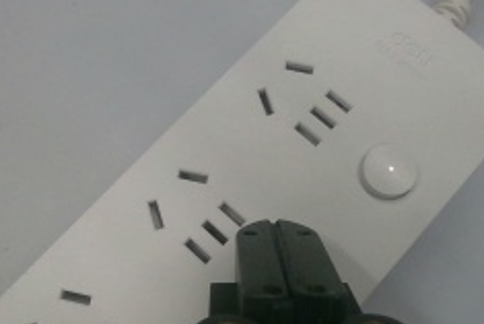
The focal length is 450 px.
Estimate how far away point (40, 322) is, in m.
0.109
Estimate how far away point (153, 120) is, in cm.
15.3
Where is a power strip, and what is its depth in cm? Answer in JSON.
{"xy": [128, 283], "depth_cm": 11.1}
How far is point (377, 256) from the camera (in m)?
0.112
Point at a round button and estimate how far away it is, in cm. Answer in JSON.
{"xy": [388, 170], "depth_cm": 11.5}
